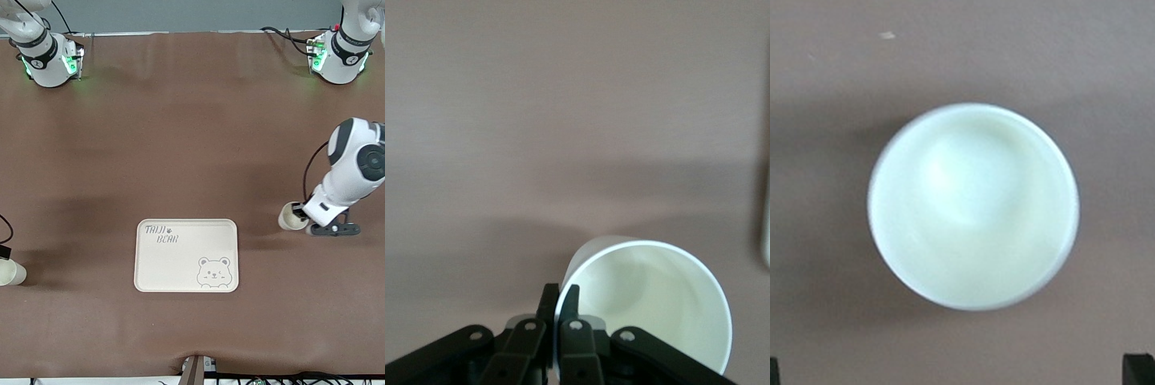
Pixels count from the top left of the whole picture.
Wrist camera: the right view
In this image, the depth of the cup at 973,207 is roughly 26.9 cm.
From the image, the width of the cup at 973,207 is estimated at 7.4 cm.
